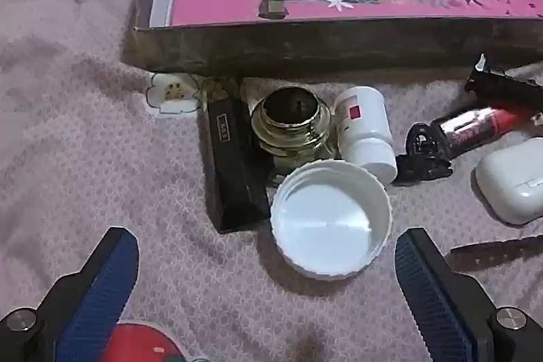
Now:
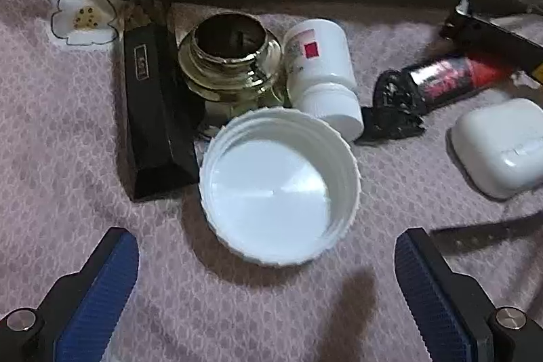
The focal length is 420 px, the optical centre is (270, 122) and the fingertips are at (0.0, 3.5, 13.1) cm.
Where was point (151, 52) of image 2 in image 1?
[230, 120]
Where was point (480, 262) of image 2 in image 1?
[495, 277]
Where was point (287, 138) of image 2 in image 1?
[337, 183]
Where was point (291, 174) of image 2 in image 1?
[341, 210]
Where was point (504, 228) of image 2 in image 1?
[517, 248]
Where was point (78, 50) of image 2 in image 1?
[170, 118]
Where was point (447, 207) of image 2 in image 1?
[467, 232]
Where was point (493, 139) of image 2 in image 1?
[509, 174]
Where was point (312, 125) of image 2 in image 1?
[355, 171]
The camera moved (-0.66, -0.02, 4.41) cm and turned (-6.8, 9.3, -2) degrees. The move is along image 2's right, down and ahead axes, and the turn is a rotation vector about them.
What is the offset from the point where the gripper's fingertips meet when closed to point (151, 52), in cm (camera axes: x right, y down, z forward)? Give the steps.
Match in image 1: (230, 120)
Lens distortion: too large to triangulate
Estimated depth ≈ 14.3 cm
Right of the camera ≈ -4.2 cm
Down from the camera ≈ -2.5 cm
Offset = (right, down, depth) − fingertips = (-4.2, -2.5, 14.3) − (0.0, 3.5, 13.1) = (-4.2, -6.0, 1.2) cm
Between the fingers? no
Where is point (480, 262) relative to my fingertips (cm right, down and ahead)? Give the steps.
Match in image 1: (495, 277)
Lens distortion: too large to triangulate
Estimated depth ≈ 13.7 cm
Right of the camera ≈ 7.9 cm
Down from the camera ≈ 5.2 cm
Offset = (right, down, depth) − fingertips = (7.9, 5.2, 13.7) − (0.0, 3.5, 13.1) = (7.9, 1.7, 0.6) cm
Between the fingers? no
